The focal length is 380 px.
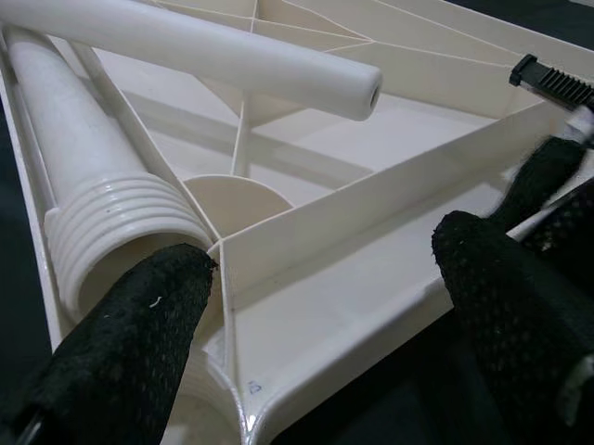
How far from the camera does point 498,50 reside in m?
0.264

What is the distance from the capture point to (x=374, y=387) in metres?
0.124

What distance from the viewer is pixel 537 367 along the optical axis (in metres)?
0.061

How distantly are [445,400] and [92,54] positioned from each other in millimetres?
248

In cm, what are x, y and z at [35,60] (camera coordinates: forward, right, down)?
(18.8, -13.4, -8.0)

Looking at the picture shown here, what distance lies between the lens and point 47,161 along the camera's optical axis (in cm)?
13.4

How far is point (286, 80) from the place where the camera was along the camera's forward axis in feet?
0.558

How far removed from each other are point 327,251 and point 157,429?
104mm

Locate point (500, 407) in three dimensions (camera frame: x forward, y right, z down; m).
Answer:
(0.068, 0.036, 0.034)

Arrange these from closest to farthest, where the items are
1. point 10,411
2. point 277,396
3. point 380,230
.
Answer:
point 10,411
point 277,396
point 380,230

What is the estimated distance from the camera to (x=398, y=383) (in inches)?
4.95

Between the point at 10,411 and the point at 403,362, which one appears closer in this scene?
the point at 10,411

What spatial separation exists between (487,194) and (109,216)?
0.174m

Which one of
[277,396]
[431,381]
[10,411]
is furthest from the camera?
[431,381]

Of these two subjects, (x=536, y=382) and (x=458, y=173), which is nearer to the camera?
(x=536, y=382)

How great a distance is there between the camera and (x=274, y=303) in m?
0.142

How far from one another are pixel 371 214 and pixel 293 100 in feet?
0.211

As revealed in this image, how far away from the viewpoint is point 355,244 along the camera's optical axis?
0.165 meters

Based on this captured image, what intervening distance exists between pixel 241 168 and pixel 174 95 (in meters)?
0.085

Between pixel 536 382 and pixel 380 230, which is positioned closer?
pixel 536 382

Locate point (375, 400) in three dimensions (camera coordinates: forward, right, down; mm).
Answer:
(121, 24, 59)

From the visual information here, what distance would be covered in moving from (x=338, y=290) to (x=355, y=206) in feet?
0.115

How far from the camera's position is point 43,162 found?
0.502ft
